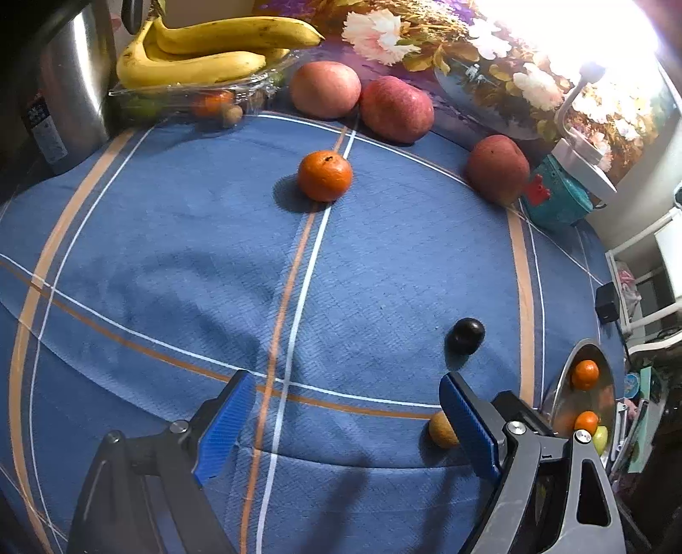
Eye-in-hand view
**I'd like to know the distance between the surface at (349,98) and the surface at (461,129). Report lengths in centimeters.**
15.9 centimetres.

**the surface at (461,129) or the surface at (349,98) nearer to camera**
The surface at (349,98).

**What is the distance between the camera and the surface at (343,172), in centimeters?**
16.8 centimetres.

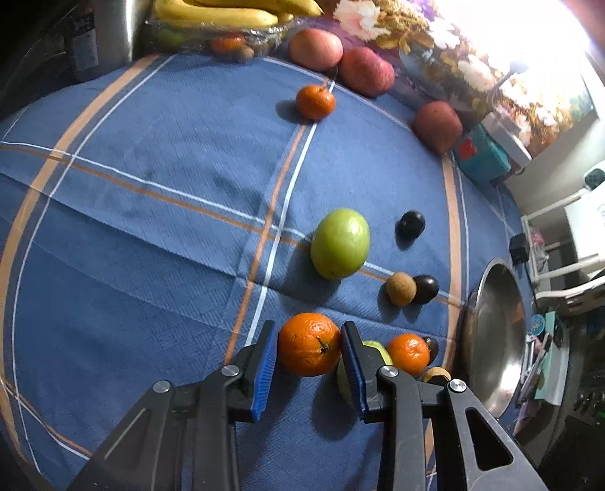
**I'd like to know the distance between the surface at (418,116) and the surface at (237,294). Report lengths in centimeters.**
33.2 centimetres.

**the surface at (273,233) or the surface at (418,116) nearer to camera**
The surface at (273,233).

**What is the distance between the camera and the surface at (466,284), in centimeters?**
23.6 centimetres.

